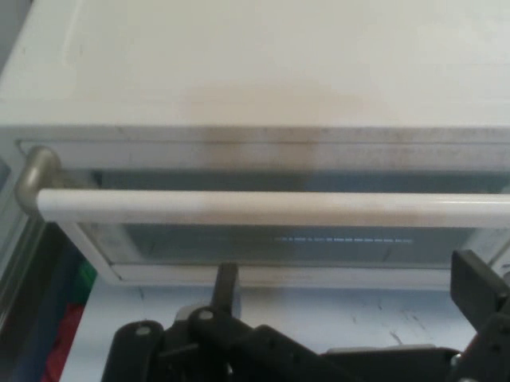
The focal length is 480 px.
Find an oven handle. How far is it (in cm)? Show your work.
Pixel: (272, 207)
Edges: (18, 181), (472, 227)
Size in pixels = √((472 - 18)² + (227 - 181)²) = 456 px
True size ≈ 29.8 cm
Depth = focal length · true size / size in pixels = 480 · 29.8 / 456 = 31.4 cm
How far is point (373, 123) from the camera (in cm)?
31.3
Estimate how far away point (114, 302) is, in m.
0.573
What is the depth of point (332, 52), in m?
0.349
